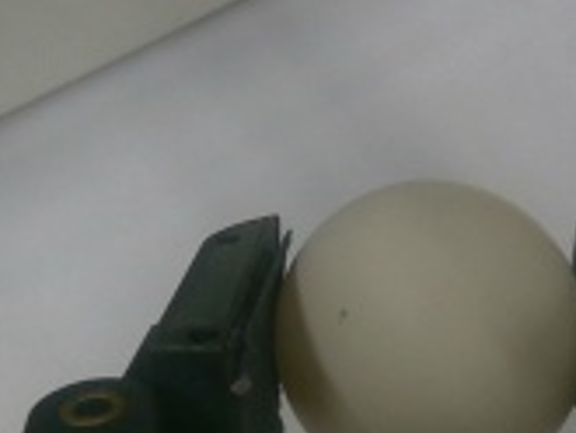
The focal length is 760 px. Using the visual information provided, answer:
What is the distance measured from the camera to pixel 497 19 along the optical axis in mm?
321

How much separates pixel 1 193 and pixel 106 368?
7.5 centimetres

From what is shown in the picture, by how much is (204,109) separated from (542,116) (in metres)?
0.14

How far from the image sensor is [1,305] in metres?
0.27

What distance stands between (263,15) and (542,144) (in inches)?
4.91

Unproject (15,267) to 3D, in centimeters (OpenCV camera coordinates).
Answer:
(-9.3, 1.8, 27.1)

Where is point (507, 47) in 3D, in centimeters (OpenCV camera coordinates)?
(9.3, -7.1, 31.6)

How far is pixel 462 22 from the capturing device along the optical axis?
0.32 m

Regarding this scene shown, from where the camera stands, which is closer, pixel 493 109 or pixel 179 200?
pixel 179 200

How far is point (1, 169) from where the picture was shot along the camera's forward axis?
28.3 cm

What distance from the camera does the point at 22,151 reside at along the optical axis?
0.29 meters

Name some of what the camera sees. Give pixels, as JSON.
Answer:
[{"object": "cream-white ball", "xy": [427, 333]}]

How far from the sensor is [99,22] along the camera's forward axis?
0.872 ft

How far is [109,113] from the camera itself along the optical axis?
0.29 meters

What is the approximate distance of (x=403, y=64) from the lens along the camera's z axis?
309 mm

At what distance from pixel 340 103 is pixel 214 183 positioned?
60mm

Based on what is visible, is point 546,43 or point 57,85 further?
point 546,43
